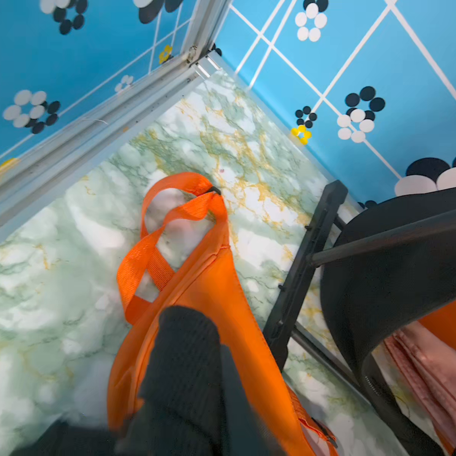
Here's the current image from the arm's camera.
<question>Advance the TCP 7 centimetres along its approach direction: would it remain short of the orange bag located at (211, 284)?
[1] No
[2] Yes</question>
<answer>[2]</answer>
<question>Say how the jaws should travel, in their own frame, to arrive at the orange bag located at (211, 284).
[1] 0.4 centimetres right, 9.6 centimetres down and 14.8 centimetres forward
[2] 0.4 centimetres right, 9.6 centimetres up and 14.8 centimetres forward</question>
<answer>[1]</answer>
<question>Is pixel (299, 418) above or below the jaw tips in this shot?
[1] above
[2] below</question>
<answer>[2]</answer>
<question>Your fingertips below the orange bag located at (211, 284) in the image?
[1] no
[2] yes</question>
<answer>[2]</answer>
